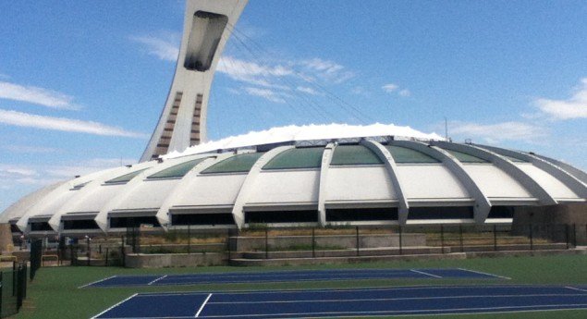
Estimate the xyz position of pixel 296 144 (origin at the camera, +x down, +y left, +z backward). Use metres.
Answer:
(-1.28, -0.24, -56.25)

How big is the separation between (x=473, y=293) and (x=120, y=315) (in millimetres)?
9578

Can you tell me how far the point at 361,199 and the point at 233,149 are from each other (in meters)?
17.8

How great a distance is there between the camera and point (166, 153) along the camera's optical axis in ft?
251

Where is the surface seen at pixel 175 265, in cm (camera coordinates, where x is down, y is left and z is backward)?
(518, 576, -3167)

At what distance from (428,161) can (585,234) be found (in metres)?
13.4

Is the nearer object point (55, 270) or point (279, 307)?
point (279, 307)

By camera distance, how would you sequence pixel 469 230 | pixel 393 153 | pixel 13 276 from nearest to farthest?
pixel 13 276 < pixel 469 230 < pixel 393 153

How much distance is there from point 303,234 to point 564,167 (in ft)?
99.8

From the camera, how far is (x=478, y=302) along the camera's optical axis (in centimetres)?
1623

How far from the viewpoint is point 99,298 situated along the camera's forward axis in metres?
19.3

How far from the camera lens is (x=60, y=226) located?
5028 cm

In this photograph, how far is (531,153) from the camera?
56.6 metres

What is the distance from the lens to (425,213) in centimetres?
4475

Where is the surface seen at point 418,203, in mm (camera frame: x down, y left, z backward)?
(2997, -8429, -43906)

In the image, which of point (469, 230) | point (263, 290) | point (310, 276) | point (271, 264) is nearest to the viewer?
point (263, 290)

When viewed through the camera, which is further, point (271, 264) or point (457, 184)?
point (457, 184)

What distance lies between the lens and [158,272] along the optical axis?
96.0 ft

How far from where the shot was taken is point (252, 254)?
31562 mm

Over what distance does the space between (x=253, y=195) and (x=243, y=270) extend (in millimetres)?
16870

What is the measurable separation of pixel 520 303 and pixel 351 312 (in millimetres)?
4300

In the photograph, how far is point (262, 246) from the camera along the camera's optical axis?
1304 inches

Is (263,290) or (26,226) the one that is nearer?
(263,290)
